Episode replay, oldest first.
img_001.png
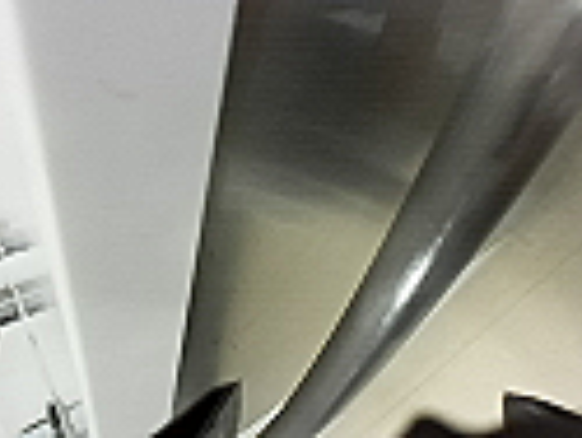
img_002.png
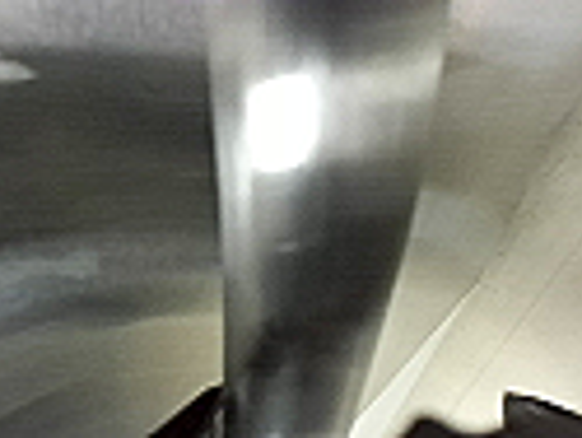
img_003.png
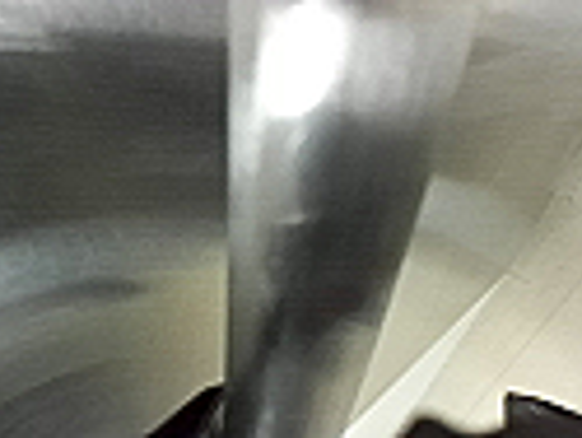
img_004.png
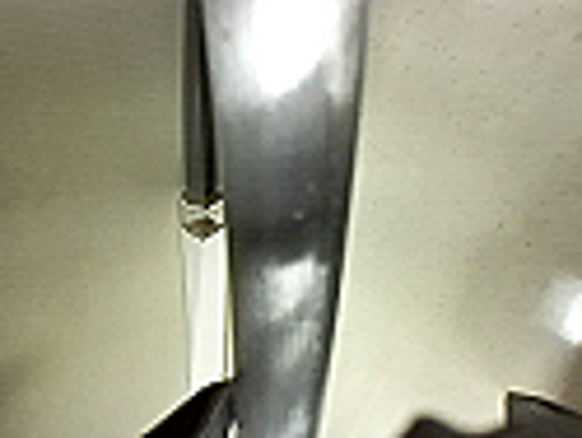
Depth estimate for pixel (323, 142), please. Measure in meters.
It's 0.134 m away.

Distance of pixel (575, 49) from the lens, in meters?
Estimated at 0.508 m.

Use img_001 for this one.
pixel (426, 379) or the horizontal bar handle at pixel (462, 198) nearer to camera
The horizontal bar handle at pixel (462, 198) is closest.

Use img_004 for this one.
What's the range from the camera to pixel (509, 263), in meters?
Close to 0.611 m.

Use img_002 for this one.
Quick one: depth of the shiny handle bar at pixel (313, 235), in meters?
Looks like 0.073 m.

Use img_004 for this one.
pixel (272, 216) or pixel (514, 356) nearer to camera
Pixel (272, 216), by the look of it.

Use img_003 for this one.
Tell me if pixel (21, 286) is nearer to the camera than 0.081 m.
No.

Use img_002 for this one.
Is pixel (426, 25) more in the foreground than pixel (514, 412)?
Yes.

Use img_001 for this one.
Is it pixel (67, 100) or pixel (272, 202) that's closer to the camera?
Pixel (67, 100) is closer.

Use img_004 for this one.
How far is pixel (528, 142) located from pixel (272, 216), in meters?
My estimate is 0.541 m.

